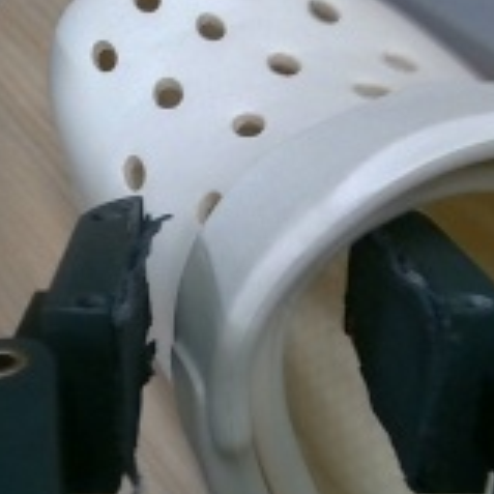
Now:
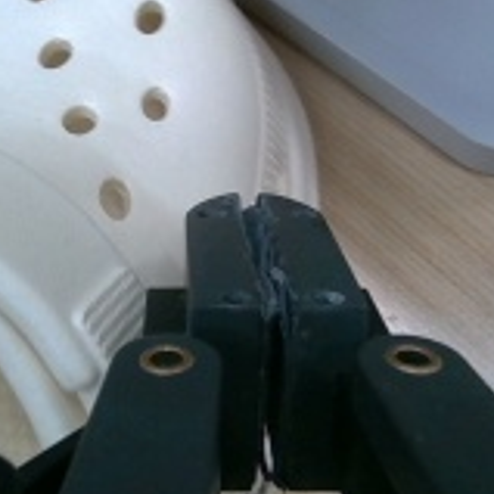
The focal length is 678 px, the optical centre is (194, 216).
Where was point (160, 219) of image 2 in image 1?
hidden
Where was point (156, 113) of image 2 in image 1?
hidden
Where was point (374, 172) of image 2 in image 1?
out of view
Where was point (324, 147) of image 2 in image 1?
out of view
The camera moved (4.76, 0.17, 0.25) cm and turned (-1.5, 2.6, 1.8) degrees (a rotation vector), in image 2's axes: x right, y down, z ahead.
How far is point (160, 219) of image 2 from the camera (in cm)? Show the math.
Match in image 1: hidden, so can't triangulate
Estimated depth ≈ 11.2 cm
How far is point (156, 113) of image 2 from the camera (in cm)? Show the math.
Match in image 1: hidden, so can't triangulate
Estimated depth ≈ 13.3 cm
